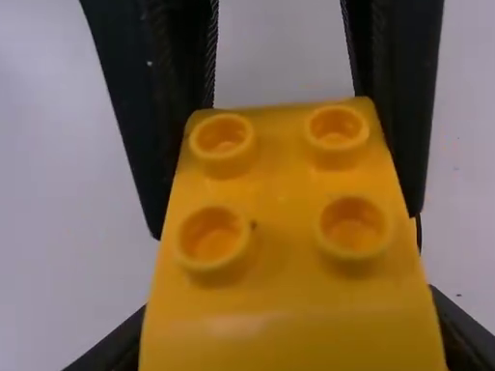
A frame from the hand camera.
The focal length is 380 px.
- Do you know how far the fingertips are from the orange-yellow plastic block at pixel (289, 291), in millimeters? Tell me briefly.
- 51 millimetres from the fingertips.
